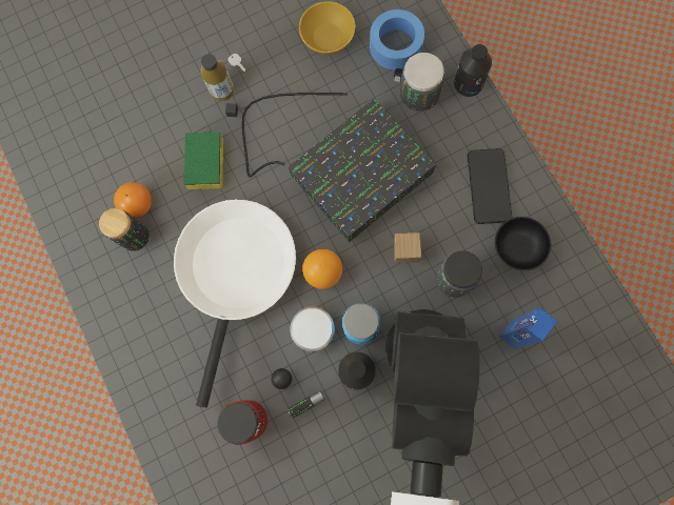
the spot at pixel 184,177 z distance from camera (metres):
1.32
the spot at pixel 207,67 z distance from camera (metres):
1.27
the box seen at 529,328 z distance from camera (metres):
1.06
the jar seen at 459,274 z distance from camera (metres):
1.18
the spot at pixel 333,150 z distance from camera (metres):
1.30
